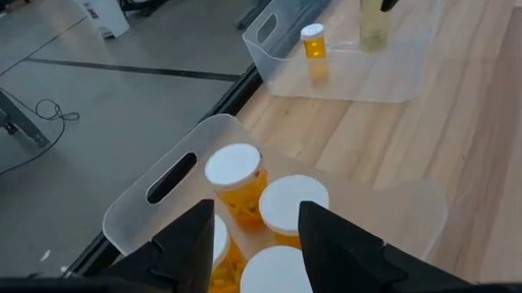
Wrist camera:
The bottle at pixel (376, 19) would fall on which page of a book spread, left or right, if the image is printed mirrored? left
Suppose a hand presses on the camera-view right side of the bottle at pixel (376, 19) and shoves it sideways; will the bottle at pixel (376, 19) go toward the gripper or away from the gripper? toward the gripper
